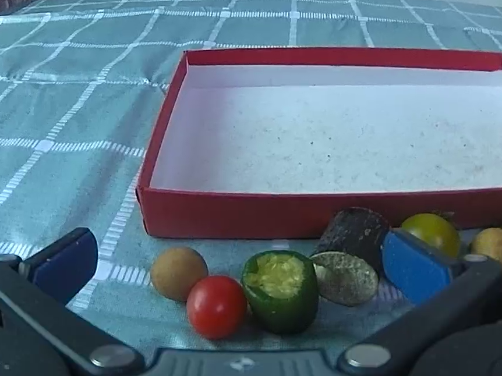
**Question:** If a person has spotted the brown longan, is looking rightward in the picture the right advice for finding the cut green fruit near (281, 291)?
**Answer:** yes

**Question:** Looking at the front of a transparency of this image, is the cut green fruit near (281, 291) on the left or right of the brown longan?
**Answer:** right

